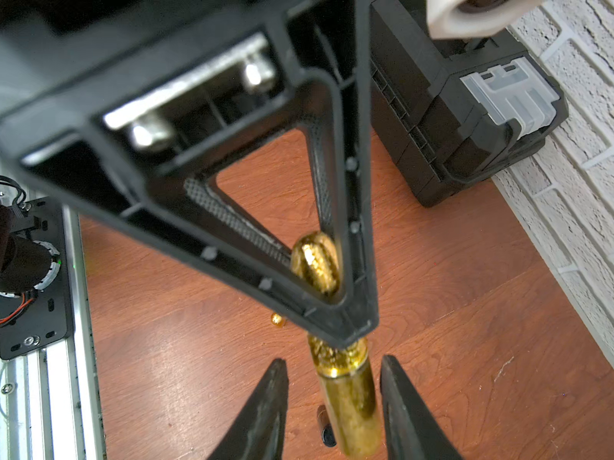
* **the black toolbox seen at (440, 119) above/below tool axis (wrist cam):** 5.3 cm up
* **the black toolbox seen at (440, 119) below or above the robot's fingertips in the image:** above
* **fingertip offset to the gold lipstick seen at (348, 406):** 0.3 cm right, 0.0 cm down and 1.1 cm back
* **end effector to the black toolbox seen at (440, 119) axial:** 32.4 cm
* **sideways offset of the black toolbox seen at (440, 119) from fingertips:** 13.8 cm right
